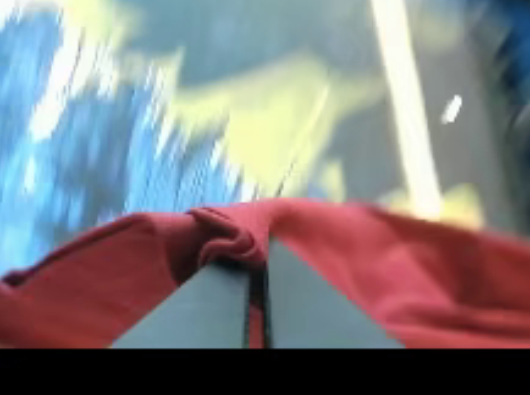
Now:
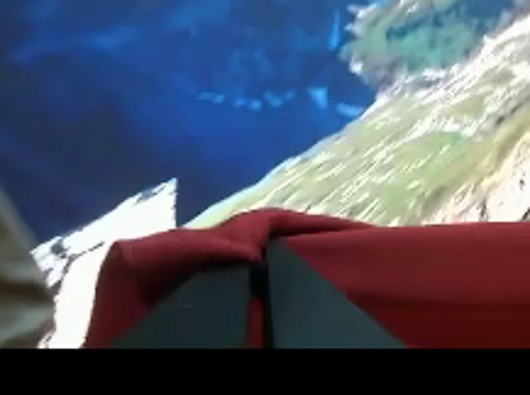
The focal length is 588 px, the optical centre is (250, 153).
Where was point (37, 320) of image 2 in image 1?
out of view
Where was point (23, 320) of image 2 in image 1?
out of view
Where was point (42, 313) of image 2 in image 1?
out of view
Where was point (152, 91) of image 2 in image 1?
out of view
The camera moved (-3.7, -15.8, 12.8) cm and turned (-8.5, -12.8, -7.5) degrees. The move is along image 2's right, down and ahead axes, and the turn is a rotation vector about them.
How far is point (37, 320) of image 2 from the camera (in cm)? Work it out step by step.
In image 1: out of view, so can't triangulate
Depth by eye: about 34.8 cm
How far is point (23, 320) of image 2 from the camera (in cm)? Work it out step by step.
In image 1: out of view, so can't triangulate
Depth by eye: about 34.3 cm
